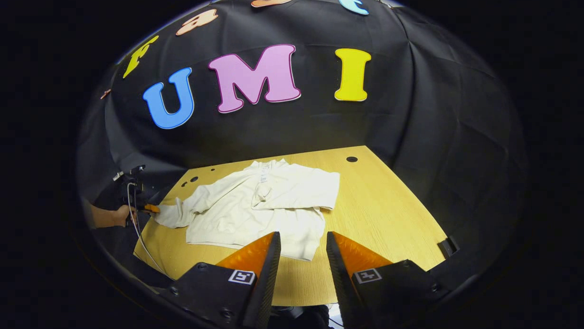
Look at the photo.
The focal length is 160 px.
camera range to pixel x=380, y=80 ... 53.8 centimetres.
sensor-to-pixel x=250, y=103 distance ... 59.6 centimetres.
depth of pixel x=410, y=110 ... 58.1 centimetres.
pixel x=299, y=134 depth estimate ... 73.4 centimetres.
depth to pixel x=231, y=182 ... 66.2 centimetres.
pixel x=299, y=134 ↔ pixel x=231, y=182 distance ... 41.3 centimetres.
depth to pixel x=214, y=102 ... 55.4 centimetres.
